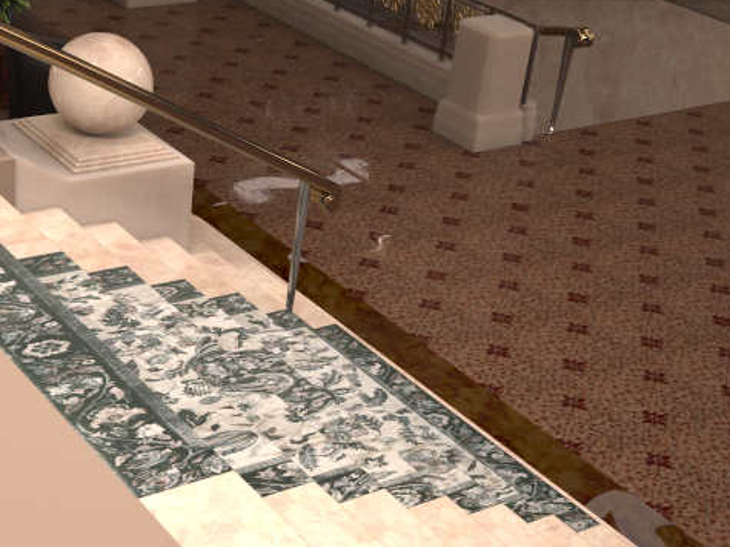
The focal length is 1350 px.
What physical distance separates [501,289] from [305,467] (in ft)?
10.7

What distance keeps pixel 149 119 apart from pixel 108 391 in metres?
5.22

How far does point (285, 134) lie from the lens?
9.36 meters

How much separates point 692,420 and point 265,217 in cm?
281

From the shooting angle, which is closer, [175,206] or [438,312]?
[175,206]

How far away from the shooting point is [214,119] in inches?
372

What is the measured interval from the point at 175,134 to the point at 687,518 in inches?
183

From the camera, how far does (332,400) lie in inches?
215

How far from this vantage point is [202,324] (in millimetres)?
5603

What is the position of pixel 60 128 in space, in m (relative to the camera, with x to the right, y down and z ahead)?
(-1.49, -0.71, 6.62)

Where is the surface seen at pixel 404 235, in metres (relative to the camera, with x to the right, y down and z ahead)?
(0.23, -0.22, 8.10)

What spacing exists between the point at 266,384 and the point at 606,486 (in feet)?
5.53

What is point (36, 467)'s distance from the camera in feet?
12.8

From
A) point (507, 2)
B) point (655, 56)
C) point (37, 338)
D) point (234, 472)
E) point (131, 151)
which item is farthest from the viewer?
point (507, 2)

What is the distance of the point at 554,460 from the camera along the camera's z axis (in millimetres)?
6116

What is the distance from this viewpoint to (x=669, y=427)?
6.50m

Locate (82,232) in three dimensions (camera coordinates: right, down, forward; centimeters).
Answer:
(-126, -18, 597)

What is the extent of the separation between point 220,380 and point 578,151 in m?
5.31

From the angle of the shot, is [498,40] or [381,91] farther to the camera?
[381,91]

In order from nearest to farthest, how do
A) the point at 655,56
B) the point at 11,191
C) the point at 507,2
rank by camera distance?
the point at 11,191, the point at 655,56, the point at 507,2

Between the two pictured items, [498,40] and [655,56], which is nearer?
[498,40]

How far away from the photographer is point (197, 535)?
3718 millimetres

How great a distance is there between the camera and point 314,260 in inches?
301
